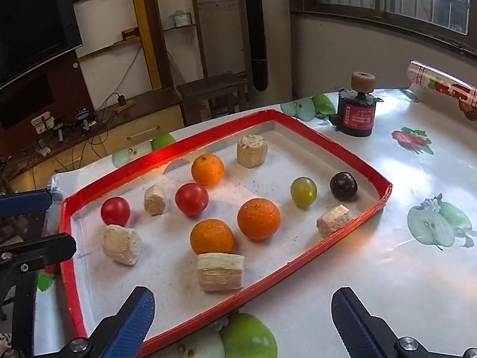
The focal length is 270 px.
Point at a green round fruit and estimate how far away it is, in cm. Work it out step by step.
Location: (302, 188)
Edges: (303, 177), (303, 208)
Size in the image = 208 − 177 = 31 px
Real size ≈ 2.9 cm
Depth = focal length × real size ÷ size in the image = 270 × 2.9 ÷ 31 = 25.3 cm
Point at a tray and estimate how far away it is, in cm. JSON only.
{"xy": [99, 284], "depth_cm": 21.0}
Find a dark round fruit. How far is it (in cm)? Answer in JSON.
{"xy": [343, 185], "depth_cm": 24.2}
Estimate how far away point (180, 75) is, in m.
1.823
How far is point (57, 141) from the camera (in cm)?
146.1
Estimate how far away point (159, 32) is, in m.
1.493
